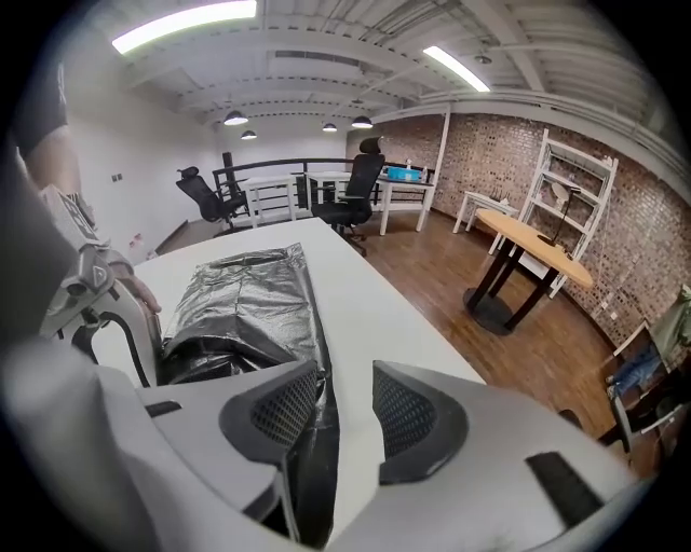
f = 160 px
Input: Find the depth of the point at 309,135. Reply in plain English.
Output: 15.5 feet.
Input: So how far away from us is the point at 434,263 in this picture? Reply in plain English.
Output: It's roughly 5.7 feet from the lens.
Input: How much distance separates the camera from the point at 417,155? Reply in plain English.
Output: Roughly 11.0 feet.
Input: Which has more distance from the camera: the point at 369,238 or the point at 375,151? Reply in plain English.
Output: The point at 369,238, it's more distant.
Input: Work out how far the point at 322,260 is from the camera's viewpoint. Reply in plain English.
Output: Estimated at 1.0 feet.
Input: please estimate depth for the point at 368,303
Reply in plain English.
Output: Depth: 0.8 feet.
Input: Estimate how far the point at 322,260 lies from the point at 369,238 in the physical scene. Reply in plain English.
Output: The distance is about 6.3 feet.
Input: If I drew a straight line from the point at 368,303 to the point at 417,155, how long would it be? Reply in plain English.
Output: Best guess: 15.7 feet.
